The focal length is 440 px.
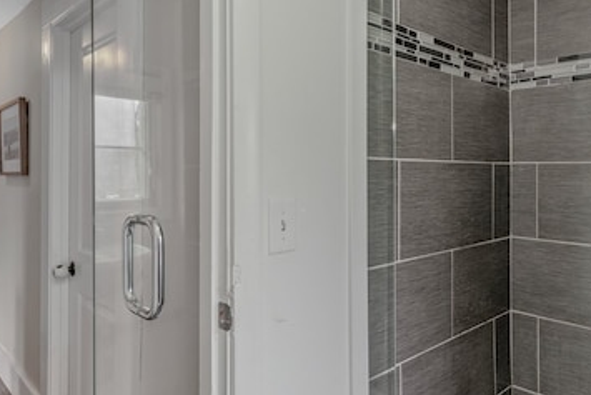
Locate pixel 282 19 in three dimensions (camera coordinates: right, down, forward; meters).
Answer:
(-0.03, -0.41, 0.98)

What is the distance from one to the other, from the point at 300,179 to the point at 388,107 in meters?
0.42

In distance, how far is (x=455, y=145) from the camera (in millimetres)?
1543

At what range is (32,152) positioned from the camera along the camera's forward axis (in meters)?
2.21

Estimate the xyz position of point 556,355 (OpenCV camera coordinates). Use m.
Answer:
(1.06, 0.63, 1.76)

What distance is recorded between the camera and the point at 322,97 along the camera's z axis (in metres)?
1.08

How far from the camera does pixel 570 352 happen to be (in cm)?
171

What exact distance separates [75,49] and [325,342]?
65.8 inches

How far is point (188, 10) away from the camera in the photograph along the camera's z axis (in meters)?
1.04

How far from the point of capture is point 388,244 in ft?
4.31

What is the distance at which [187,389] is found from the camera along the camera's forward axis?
111cm

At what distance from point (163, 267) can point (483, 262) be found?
1211 millimetres

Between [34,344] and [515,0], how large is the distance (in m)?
2.75

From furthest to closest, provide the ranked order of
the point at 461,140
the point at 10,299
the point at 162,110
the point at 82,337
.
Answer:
the point at 10,299 > the point at 82,337 > the point at 461,140 > the point at 162,110

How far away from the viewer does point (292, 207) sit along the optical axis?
40.5 inches

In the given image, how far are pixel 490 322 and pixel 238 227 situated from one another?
4.29ft

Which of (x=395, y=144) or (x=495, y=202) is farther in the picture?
(x=495, y=202)

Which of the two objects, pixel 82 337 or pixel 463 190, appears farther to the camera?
pixel 82 337

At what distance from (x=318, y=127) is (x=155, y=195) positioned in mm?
462

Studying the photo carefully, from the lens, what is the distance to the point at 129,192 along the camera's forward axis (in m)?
1.25

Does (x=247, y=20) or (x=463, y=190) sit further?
(x=463, y=190)

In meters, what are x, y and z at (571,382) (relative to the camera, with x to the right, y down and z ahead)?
(1.10, 0.72, 1.72)

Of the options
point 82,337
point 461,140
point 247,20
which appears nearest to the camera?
point 247,20
